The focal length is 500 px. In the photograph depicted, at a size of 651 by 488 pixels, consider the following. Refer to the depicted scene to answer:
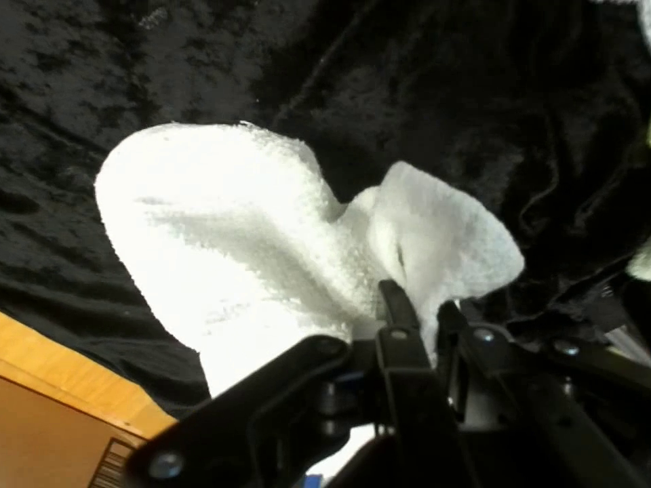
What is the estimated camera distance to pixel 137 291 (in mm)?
330

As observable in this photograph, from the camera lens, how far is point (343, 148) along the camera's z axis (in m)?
0.258

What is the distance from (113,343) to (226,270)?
0.227 meters

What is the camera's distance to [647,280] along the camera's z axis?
245 millimetres

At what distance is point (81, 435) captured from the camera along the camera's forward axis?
15.69 inches

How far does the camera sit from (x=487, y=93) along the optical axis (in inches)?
9.12

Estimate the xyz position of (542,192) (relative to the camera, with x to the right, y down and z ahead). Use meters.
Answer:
(0.112, -0.026, 0.257)

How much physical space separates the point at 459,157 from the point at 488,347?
0.151 m

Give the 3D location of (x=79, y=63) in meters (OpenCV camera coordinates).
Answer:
(-0.120, -0.088, 0.241)

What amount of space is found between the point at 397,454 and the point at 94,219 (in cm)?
26.8

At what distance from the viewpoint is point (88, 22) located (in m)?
0.230

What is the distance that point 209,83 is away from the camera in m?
0.243

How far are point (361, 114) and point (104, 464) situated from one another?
345mm

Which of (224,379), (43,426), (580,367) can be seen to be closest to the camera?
(580,367)

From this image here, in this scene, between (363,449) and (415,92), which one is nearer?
(363,449)

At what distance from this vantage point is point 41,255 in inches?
12.40
